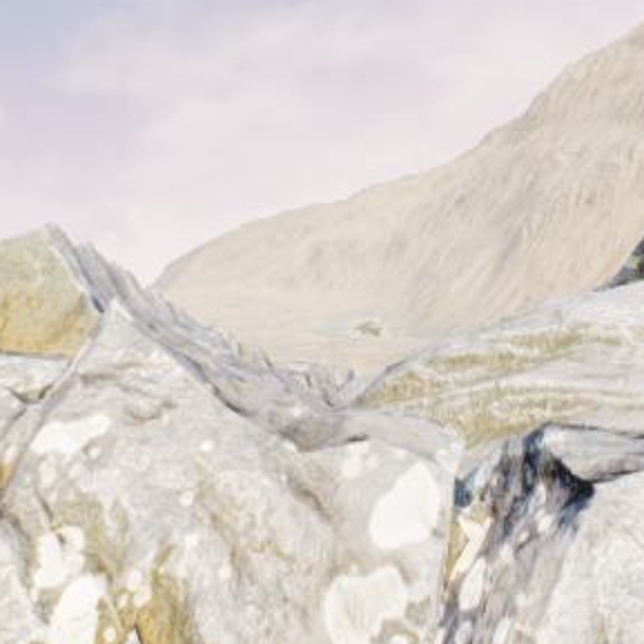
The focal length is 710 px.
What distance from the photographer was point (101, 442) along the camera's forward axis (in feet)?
24.0

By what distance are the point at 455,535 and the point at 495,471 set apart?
2.96ft

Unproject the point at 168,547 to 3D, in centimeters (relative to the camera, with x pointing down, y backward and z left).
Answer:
(172, -645, 120)

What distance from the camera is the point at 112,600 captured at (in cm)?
634

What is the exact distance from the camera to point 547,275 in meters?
69.2

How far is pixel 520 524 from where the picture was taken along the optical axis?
22.7 feet

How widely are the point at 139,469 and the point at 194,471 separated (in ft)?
1.66

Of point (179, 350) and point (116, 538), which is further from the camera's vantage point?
point (179, 350)

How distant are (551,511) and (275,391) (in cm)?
332

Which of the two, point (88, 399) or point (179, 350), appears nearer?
point (88, 399)

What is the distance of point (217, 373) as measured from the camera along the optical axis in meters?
8.87

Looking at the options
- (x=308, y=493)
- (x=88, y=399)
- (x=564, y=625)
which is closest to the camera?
(x=564, y=625)

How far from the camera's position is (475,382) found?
15.2 m

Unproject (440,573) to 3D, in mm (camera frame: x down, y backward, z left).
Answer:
(1820, -5866, -926)

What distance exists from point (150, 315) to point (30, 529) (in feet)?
12.7

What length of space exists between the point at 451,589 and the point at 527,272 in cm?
7019

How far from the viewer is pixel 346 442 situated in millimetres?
6945

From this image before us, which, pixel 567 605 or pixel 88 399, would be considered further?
pixel 88 399

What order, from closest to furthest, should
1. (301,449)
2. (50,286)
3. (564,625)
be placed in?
1. (564,625)
2. (301,449)
3. (50,286)

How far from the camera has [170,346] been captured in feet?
29.2

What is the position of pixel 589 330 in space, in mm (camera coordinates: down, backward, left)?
(109, -13879, -5254)

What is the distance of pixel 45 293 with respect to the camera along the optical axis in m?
17.3

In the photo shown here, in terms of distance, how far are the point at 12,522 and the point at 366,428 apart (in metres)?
3.16
